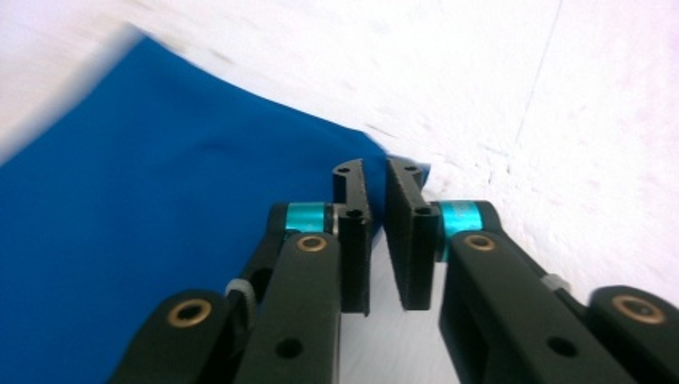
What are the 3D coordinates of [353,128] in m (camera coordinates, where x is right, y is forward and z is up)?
(0.006, 0.159, 0.029)

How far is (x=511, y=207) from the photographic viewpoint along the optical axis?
0.14 meters

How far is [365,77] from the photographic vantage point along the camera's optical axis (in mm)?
173

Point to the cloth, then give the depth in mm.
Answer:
(160,264), 135 mm

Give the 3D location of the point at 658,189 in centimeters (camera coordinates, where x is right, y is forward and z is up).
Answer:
(13.3, 14.3, 0.1)

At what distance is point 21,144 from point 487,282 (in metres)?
0.20

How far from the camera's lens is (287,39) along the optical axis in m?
0.19

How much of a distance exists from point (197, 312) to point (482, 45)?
18.6 cm

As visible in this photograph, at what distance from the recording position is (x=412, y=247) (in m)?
0.08

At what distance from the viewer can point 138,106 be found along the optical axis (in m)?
0.17

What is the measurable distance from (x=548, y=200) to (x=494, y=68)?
0.242 feet

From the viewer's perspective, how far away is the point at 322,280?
6.1 cm

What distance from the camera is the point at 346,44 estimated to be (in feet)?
0.60

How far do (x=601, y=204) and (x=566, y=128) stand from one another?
38mm

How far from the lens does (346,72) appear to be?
0.573 ft
